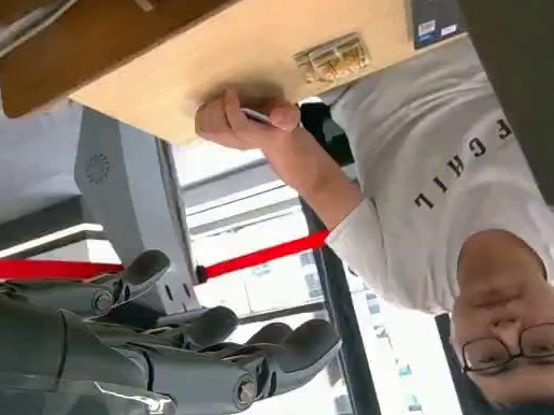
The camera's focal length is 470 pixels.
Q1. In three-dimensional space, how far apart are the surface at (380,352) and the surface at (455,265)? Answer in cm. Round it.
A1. 285

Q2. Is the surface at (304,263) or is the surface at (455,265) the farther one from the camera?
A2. surface at (304,263)

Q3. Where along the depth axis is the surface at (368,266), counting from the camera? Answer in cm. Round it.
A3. 88

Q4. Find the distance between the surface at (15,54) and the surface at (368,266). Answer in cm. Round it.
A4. 75

